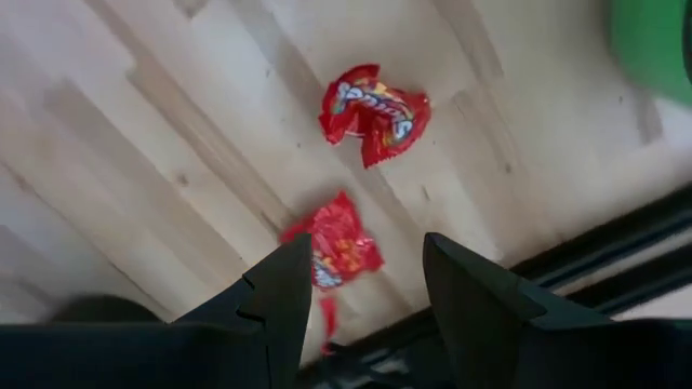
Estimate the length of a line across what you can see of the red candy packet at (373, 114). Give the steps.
True size ≈ 6.2 cm
Endpoints: (330, 84), (412, 142)
Size in the image = √((412 − 330)² + (142 − 84)²) = 100 px
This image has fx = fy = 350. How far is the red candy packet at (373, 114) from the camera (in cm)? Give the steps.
Depth = focal length × true size ÷ size in the image = 350 × 6.2 ÷ 100 = 21.7 cm
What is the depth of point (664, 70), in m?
0.162
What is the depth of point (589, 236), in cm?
26.6
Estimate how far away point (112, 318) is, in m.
0.281
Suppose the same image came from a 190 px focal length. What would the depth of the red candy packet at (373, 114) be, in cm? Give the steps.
Depth = focal length × true size ÷ size in the image = 190 × 6.2 ÷ 100 = 11.8 cm
